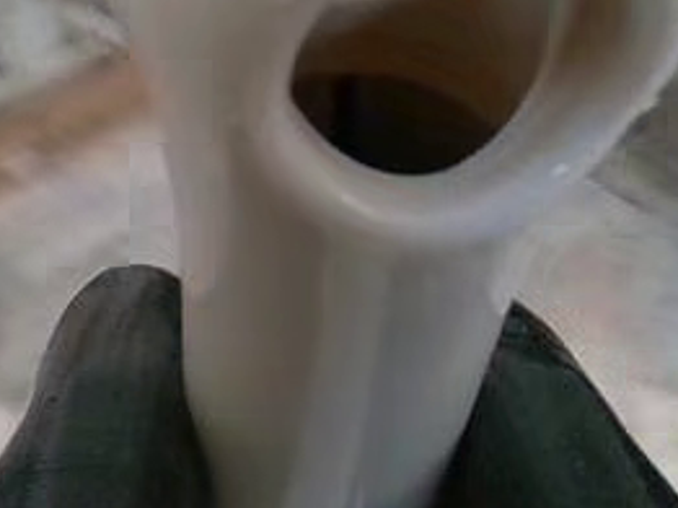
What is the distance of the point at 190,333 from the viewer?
7.2 cm

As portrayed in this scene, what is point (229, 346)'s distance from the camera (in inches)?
2.67

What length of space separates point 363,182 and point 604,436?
2.8cm

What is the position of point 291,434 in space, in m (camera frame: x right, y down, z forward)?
(-0.003, 0.012, 0.070)

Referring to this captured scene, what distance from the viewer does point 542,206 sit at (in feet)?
0.213

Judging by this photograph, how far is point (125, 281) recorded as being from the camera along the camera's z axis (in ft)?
0.282

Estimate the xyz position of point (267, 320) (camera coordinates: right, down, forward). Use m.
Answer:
(-0.004, 0.004, 0.065)

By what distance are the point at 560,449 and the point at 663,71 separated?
26mm

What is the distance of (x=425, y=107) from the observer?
0.224ft

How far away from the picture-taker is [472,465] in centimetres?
7.7

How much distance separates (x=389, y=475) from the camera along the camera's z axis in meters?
0.074

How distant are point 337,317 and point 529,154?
0.015 metres

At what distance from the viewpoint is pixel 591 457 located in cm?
7.3

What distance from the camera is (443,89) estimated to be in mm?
68

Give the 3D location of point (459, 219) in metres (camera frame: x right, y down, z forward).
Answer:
(0.007, -0.002, 0.062)
